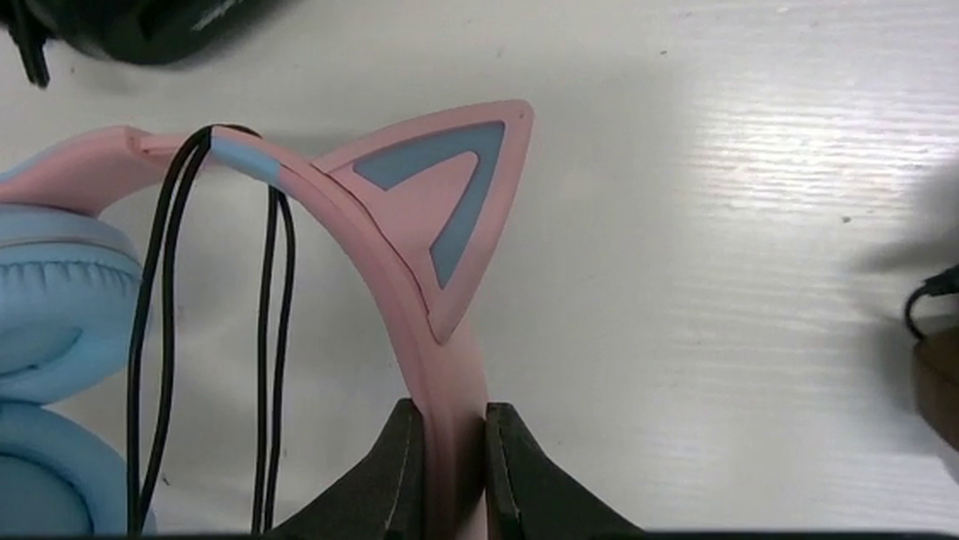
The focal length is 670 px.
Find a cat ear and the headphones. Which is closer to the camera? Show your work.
Cat ear: pixel (431, 177), depth ≈ 13.0 cm
Headphones: pixel (24, 282), depth ≈ 16.9 cm
Compare the depths: 13.0 < 16.9
Answer: cat ear
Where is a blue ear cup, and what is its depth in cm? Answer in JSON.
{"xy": [2, 469], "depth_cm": 18.5}
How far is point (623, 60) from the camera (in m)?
0.231
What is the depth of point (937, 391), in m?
0.196
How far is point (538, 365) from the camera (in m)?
0.264
